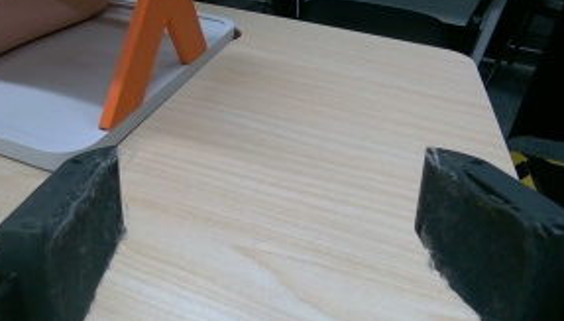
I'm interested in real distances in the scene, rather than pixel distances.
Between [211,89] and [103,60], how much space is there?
0.282 ft

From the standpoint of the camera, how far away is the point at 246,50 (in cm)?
39.2

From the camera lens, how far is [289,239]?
20.8 centimetres

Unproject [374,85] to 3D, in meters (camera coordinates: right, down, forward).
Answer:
(0.076, -0.063, 0.365)

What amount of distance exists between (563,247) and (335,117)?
249 mm

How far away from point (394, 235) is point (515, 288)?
0.500 feet

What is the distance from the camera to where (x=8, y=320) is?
0.06 metres

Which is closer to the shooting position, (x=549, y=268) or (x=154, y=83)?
(x=549, y=268)

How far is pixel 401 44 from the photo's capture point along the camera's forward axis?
0.46m

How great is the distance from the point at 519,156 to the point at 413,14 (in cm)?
62.1

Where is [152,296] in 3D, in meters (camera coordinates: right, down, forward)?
(-0.053, 0.055, 0.170)

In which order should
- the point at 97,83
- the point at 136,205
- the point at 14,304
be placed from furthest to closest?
the point at 97,83 → the point at 136,205 → the point at 14,304

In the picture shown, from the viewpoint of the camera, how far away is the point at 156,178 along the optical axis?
0.23 meters

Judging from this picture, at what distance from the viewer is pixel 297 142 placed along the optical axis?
278 millimetres

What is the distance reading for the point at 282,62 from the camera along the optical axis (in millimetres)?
381

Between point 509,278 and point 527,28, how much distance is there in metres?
2.24

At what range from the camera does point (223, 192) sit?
228 mm

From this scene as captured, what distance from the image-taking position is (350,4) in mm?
1286

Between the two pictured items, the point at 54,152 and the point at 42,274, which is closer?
the point at 42,274

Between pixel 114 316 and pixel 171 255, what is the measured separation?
0.120ft

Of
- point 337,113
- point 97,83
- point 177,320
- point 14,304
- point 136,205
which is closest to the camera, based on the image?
point 14,304

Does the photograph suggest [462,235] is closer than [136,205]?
Yes

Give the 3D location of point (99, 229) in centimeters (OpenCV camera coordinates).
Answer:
(-3.6, 1.3, 8.0)
